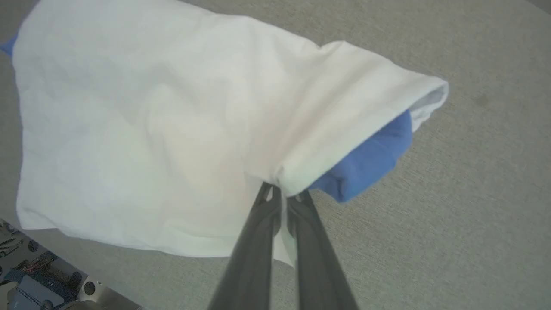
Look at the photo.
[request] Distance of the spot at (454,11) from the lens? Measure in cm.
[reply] It's roughly 20.3 cm from the lens.
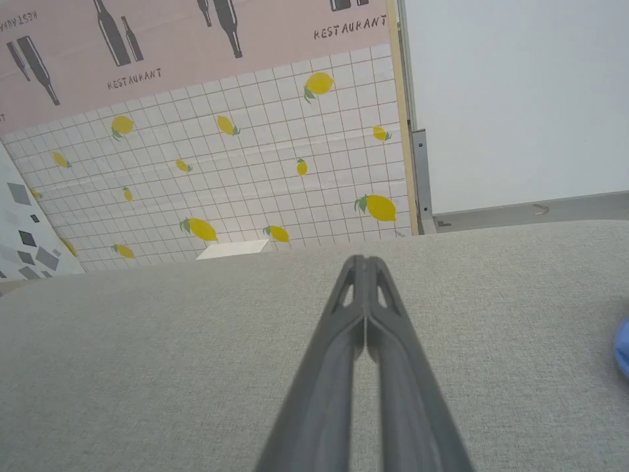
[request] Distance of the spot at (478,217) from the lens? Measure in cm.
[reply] It's roughly 107.2 cm from the lens.
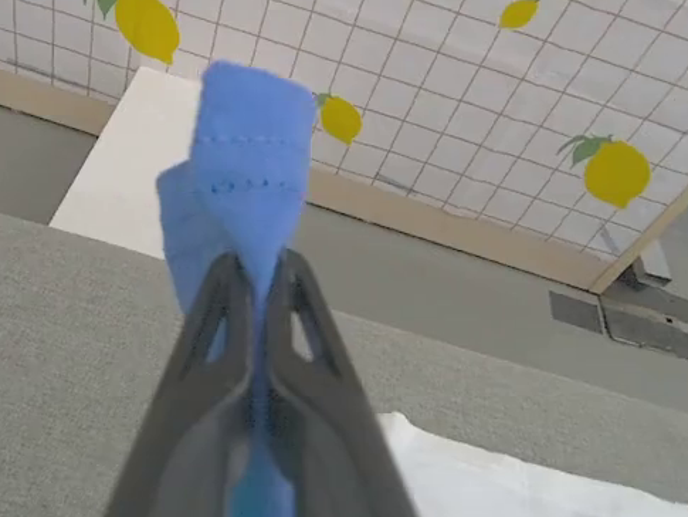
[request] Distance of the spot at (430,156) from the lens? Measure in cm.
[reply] It's roughly 91.0 cm from the lens.
